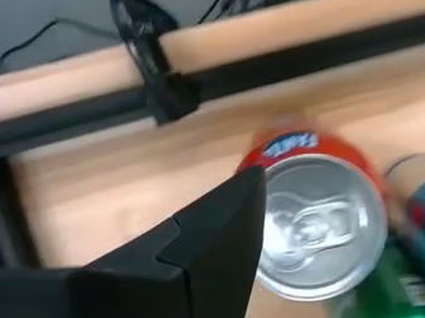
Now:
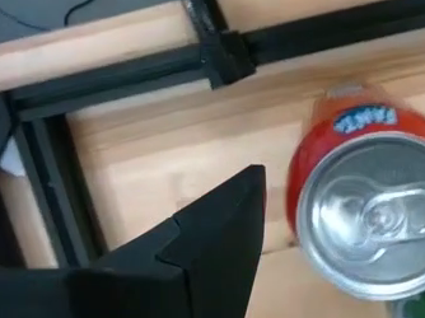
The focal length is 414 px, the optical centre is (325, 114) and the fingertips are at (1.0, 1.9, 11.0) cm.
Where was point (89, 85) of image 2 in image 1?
[33, 128]
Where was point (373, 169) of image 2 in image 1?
[299, 186]
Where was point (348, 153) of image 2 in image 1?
[276, 173]
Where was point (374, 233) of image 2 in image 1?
[302, 242]
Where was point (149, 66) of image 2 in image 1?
[94, 108]
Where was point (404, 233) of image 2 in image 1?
[327, 241]
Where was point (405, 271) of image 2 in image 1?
[330, 275]
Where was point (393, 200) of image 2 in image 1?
[317, 212]
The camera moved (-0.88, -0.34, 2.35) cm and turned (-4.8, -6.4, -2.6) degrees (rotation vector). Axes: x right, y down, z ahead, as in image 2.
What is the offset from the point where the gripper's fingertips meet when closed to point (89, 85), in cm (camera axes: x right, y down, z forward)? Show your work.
Match in image 1: (33, 128)
Lens distortion: small
Corrected for the turn = (33, 128) rotated by (4.8, 6.4, 2.6) degrees = (97, 82)
Shift in x = 97 − 89 = 8 px, too small to triangulate
Estimated depth ≈ 22.4 cm
Right of the camera = (x − centre x) × depth / focal length = (89 − 325) × 22.4 / 414 = -12.8 cm
Down from the camera = (y − centre y) × depth / focal length = (85 − 114) × 22.4 / 414 = -1.6 cm
Offset = (right, down, depth) − fingertips = (-12.8, -1.6, 22.4) − (1.0, 1.9, 11.0) = (-13.8, -3.5, 11.4) cm
Would the fingertips close on that exact spot? no
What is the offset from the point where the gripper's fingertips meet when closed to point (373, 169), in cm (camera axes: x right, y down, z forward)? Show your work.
Match in image 1: (299, 186)
Lens distortion: small
Corrected for the turn = (299, 186) rotated by (4.8, 6.4, 2.6) degrees = (343, 150)
Shift in x = 343 − 373 = -30 px
Pixels from centre = 343 − 325 = 18 px
Depth = (focal length × move right − pixels from centre × move ahead) / shift = (414 × (-0.88) − 18 × 2.35) / (-30) = (-364.32 − 42.3) / (-30) = -406.62 / (-30) = 13.6 cm
Right of the camera = (x − centre x) × depth / focal length = (373 − 325) × 13.6 / 414 = 1.6 cm
Down from the camera = (y − centre y) × depth / focal length = (169 − 114) × 13.6 / 414 = 1.8 cm
Offset = (right, down, depth) − fingertips = (1.6, 1.8, 13.6) − (1.0, 1.9, 11.0) = (0.6, -0.1, 2.6) cm
Would the fingertips close on that exact spot? no
